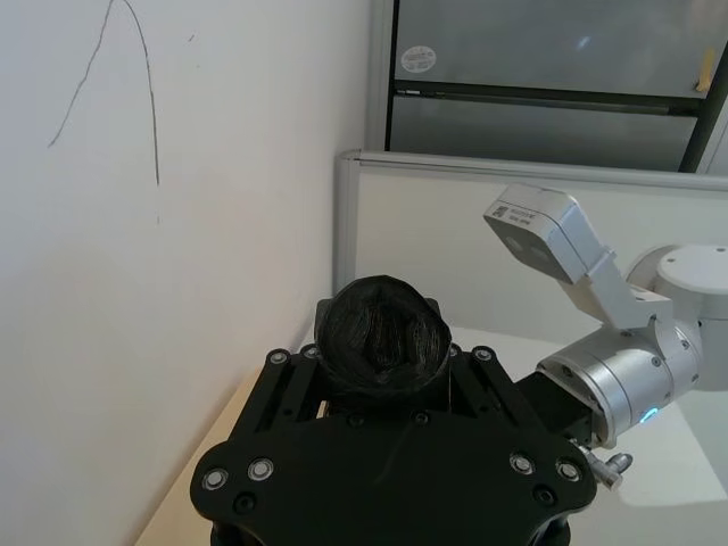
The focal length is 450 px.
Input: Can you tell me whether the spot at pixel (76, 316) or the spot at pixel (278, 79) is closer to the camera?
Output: the spot at pixel (76, 316)
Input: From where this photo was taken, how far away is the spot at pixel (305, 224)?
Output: 0.642 m
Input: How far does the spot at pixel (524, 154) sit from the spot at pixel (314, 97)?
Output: 0.672 m
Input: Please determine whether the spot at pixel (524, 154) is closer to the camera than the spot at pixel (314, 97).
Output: no
